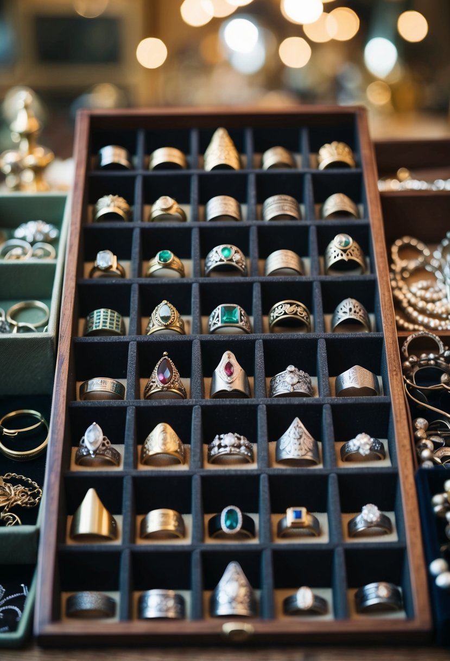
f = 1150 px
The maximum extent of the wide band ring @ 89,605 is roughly 22 mm.
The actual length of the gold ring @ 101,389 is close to 21 mm.
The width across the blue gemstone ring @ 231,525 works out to 21 mm.
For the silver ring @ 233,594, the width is 18 mm.
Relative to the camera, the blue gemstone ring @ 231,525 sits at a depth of 514 mm.
